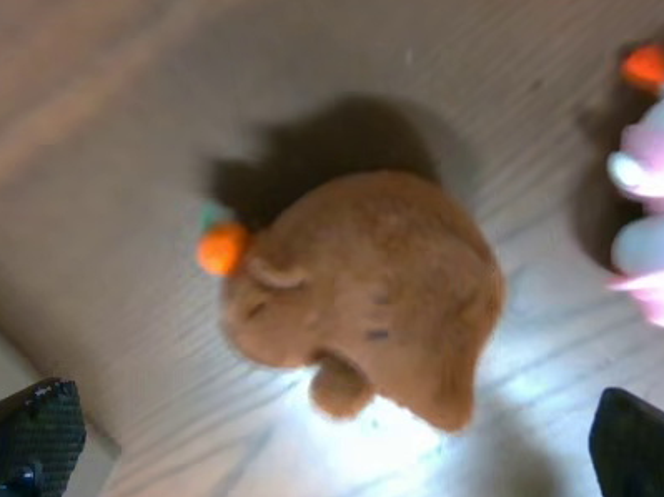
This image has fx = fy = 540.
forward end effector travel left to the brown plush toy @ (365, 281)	9.8 cm
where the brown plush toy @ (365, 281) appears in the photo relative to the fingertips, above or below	above
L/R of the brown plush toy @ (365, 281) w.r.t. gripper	right
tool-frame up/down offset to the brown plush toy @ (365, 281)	down 2.8 cm
